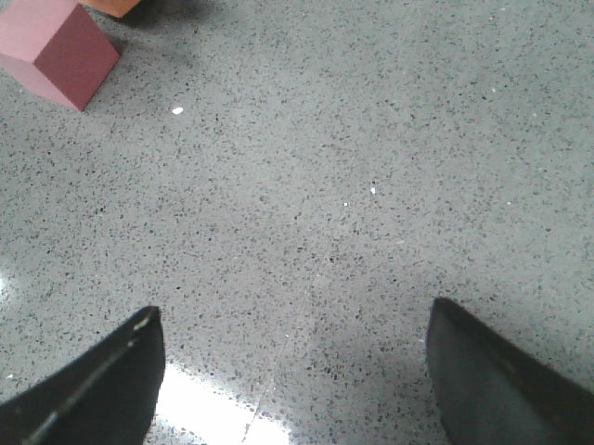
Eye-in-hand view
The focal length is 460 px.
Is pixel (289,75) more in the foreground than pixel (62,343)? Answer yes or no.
No

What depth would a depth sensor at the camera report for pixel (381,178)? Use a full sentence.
Pixel (381,178) has a depth from the camera of 0.309m.

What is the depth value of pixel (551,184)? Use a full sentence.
In camera coordinates, pixel (551,184) has a depth of 0.289m.

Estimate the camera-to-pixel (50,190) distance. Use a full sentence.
The distance from the camera to pixel (50,190) is 0.348m.

